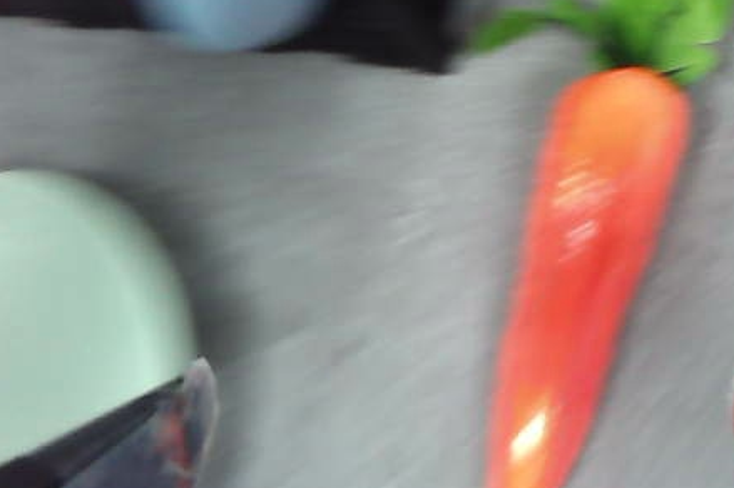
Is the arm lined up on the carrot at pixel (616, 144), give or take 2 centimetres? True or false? false
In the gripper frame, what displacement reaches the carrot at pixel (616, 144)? right 4.0 centimetres, up 2.1 centimetres, forward 9.6 centimetres
